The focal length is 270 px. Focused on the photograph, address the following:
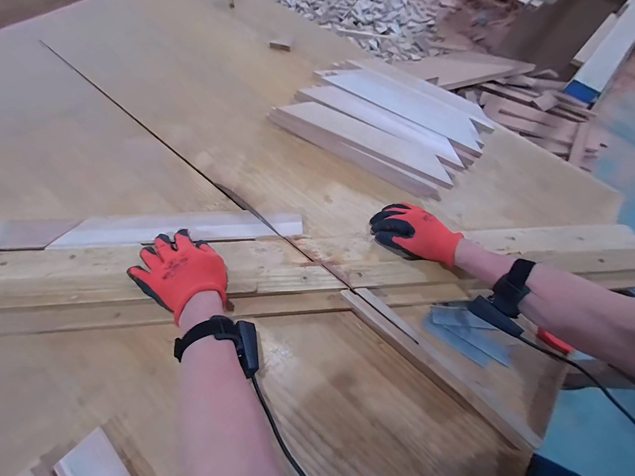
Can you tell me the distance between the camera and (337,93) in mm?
622

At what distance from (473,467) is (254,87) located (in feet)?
2.86

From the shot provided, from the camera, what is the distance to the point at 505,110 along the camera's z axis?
5.425ft

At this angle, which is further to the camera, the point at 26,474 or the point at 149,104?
the point at 149,104

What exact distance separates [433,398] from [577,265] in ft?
1.18

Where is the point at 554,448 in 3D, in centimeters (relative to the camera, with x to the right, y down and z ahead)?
(110.7, 98.3, 126.0)

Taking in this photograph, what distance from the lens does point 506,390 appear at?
1.412 ft

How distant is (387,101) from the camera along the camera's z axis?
608 mm

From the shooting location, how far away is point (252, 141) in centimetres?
61.6

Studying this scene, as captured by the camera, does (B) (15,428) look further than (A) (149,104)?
No

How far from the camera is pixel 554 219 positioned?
22.66 inches

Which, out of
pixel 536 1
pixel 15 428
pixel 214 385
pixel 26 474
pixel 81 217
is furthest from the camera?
pixel 536 1

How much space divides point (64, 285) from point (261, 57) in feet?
2.31

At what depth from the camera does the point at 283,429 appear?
0.38 m

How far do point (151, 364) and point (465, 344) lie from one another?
505 millimetres

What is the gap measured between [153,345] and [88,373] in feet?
0.30

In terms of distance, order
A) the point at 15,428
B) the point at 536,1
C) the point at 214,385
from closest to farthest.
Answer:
the point at 214,385
the point at 15,428
the point at 536,1

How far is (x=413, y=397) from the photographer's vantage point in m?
0.41

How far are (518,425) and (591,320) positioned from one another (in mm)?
205

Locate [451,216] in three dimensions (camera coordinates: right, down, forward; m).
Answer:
(0.280, -0.045, 0.567)

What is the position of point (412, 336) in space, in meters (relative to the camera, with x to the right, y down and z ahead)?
(0.145, 0.152, 0.415)

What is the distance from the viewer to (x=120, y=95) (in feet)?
2.15

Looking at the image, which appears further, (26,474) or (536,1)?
(536,1)
